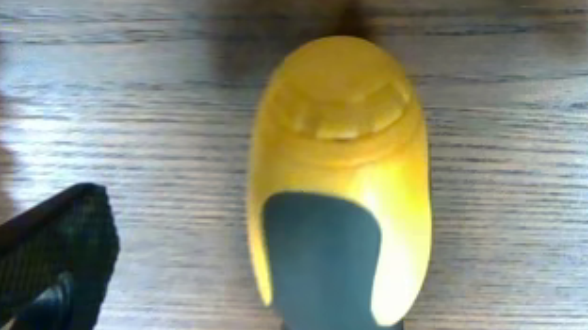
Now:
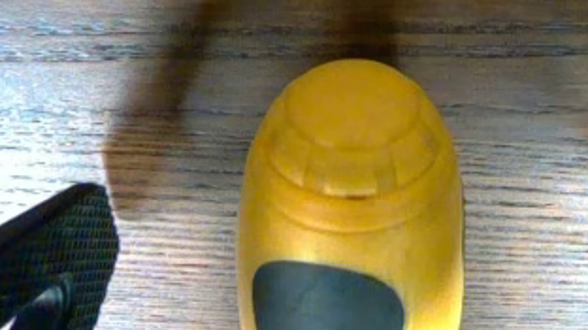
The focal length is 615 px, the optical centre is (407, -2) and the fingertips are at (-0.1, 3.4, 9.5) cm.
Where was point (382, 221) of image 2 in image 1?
[362, 158]
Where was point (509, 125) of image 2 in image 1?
[472, 92]
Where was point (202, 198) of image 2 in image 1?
[215, 158]
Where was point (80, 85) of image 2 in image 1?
[113, 63]
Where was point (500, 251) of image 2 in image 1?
[468, 201]
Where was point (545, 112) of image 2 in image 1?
[502, 80]
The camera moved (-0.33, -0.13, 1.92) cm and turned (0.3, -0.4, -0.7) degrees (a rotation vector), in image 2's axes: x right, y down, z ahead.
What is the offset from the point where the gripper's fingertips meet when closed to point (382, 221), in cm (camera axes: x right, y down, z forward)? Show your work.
In image 1: (362, 158)
Lens distortion: small
Corrected for the turn = (362, 158) rotated by (-0.3, 0.4, 0.7) degrees = (364, 161)
Shift in y = 161 - 221 = -60 px
Pixels from centre = 161 - (-2) = 163 px
Depth = (focal length × move down - pixels from centre × move ahead) / shift = (615 × (-0.13) - 163 × 1.92) / (-60) = (-79.95 - 312.96) / (-60) = -392.91 / (-60) = 6.5 cm
Right of the camera = (x - centre x) × depth / focal length = (382 - 407) × 6.5 / 615 = -0.3 cm
Down from the camera = (y - centre y) × depth / focal length = (221 - (-2)) × 6.5 / 615 = 2.4 cm
Offset = (right, down, depth) - fingertips = (-0.3, 2.4, 6.5) - (-0.1, 3.4, 9.5) = (-0.2, -1.0, -3.0) cm
Is that point where the fingertips would close? no
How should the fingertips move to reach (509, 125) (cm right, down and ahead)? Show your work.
In image 1: (472, 92)
Lens distortion: small
Corrected for the turn = (472, 92) rotated by (-0.3, 0.4, 0.7) degrees = (475, 96)
Shift in x = 475 - 509 = -34 px
Pixels from centre = 475 - 407 = 68 px
Depth = (focal length × move right - pixels from centre × move ahead) / shift = (615 × (-0.33) - 68 × 1.92) / (-34) = (-202.95 - 130.56) / (-34) = -333.51 / (-34) = 9.8 cm
Right of the camera = (x - centre x) × depth / focal length = (509 - 407) × 9.8 / 615 = 1.6 cm
Down from the camera = (y - centre y) × depth / focal length = (125 - (-2)) × 9.8 / 615 = 2.0 cm
Offset = (right, down, depth) - fingertips = (1.6, 2.0, 9.8) - (-0.1, 3.4, 9.5) = (1.7, -1.4, 0.3) cm
Is that point where the fingertips would close? maybe
